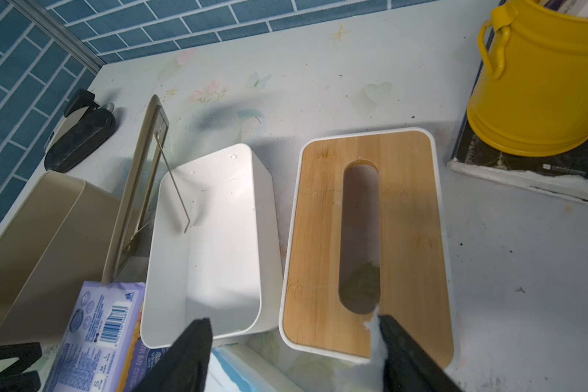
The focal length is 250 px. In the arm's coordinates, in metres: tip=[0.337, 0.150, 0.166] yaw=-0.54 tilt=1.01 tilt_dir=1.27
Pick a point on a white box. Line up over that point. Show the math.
White box: pixel (218, 231)
Going straight down, the gripper lands at: (334, 330)
Offset right in the image ≈ -0.149 m
Offset up in the image ≈ 0.102 m
Image right, in the arm's axes = (cos(yaw), sin(yaw)) = (cos(-0.54), sin(-0.54)) = (0.858, -0.514)
Image up, in the arm's axes = (-sin(yaw), cos(yaw)) = (0.514, 0.858)
Move = offset right * image right + offset up * image up = -0.149 * (0.858, -0.514) + 0.102 * (0.514, 0.858) = (-0.075, 0.164) m
Goal = tip + move = (0.337, 0.150) + (-0.075, 0.164) = (0.262, 0.314) m
Distance to move = sqrt((-0.075)^2 + 0.164^2) = 0.180 m
Already lined up (within 0.02 m)? 0.180 >= 0.02, so no
